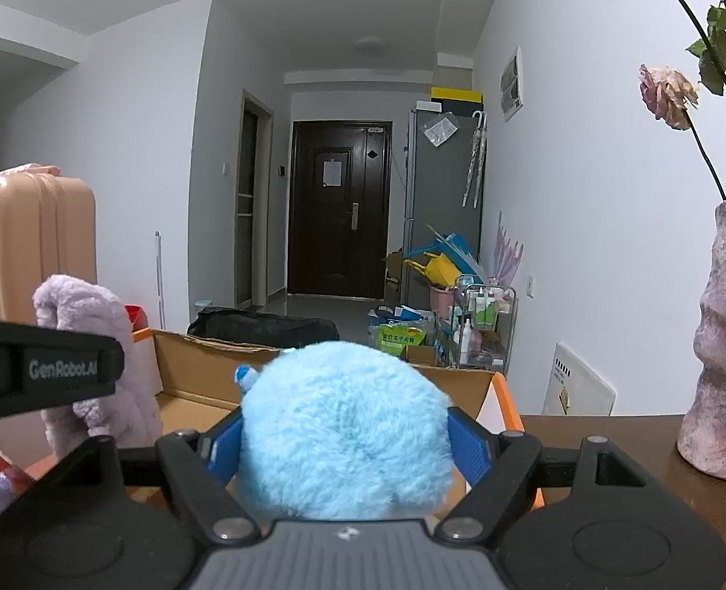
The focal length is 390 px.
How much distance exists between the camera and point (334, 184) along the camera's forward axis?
4.54m

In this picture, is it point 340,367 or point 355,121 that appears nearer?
point 340,367

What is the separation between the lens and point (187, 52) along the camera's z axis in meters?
2.24

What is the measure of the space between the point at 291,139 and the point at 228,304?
7.656 feet

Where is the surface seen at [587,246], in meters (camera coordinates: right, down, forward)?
(0.680, -0.156, 1.045)

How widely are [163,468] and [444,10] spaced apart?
320.4 centimetres

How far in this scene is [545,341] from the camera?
1.35m

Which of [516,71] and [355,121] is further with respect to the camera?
[355,121]

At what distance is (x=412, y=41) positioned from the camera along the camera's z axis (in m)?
3.14

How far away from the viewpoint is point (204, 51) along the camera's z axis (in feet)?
7.43

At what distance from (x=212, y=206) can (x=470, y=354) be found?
7.095 ft

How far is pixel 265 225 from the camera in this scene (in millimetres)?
3886

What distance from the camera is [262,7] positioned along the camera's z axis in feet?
8.17

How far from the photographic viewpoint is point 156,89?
229.7 cm

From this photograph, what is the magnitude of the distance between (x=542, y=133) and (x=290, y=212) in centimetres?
361.5

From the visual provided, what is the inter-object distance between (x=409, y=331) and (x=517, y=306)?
0.88 metres

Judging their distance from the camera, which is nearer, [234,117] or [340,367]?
[340,367]

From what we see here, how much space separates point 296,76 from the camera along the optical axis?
4041mm

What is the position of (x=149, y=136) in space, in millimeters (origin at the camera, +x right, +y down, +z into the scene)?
(-1523, -1178, 2367)

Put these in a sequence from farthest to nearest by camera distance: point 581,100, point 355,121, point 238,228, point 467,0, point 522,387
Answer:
point 355,121
point 238,228
point 467,0
point 522,387
point 581,100

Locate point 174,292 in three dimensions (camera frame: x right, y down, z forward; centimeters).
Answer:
(-134.3, -3.0, 257.2)

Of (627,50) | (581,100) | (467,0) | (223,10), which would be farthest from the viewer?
(223,10)

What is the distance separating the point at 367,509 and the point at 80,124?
3.58m
